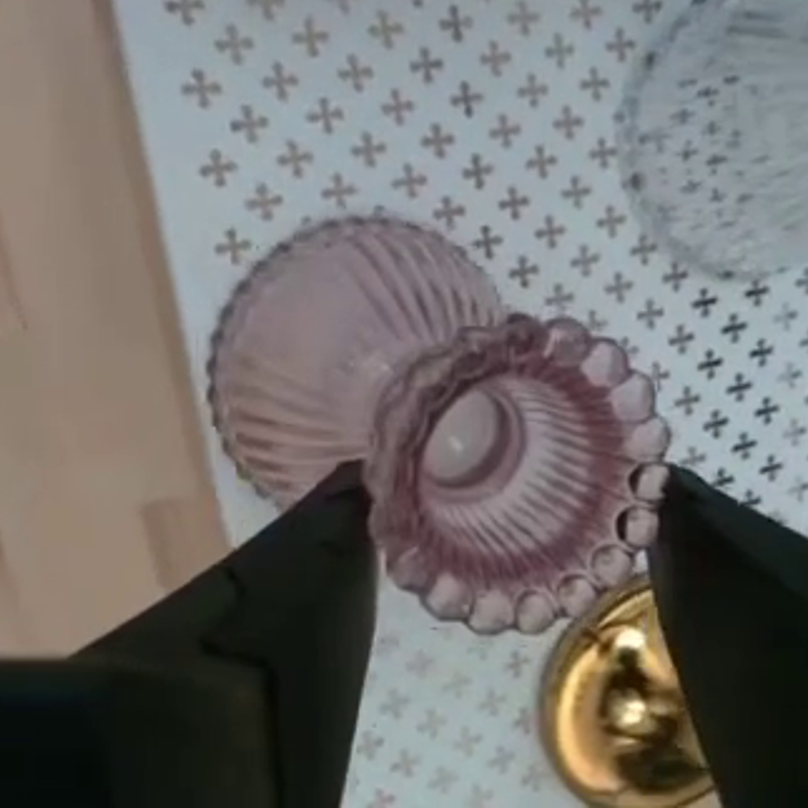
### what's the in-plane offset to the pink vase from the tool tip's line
Right: 0.4 centimetres and up: 1.1 centimetres.

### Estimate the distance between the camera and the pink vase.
9.6 centimetres.

